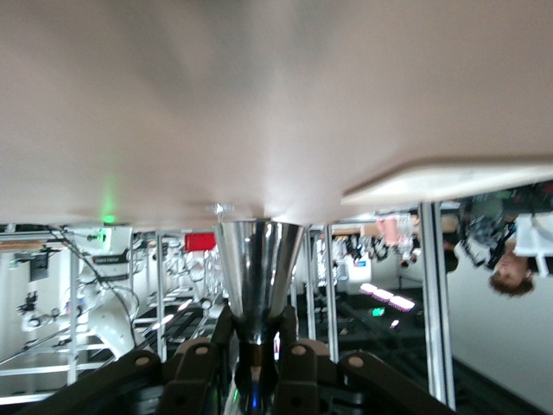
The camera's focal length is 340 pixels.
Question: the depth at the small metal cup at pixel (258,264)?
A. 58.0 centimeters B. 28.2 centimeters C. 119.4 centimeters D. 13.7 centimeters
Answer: D

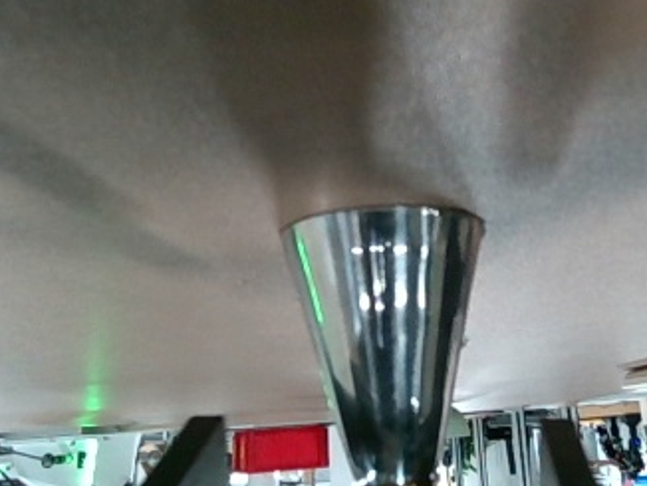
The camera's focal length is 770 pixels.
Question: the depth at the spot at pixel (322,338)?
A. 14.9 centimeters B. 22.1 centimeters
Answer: A

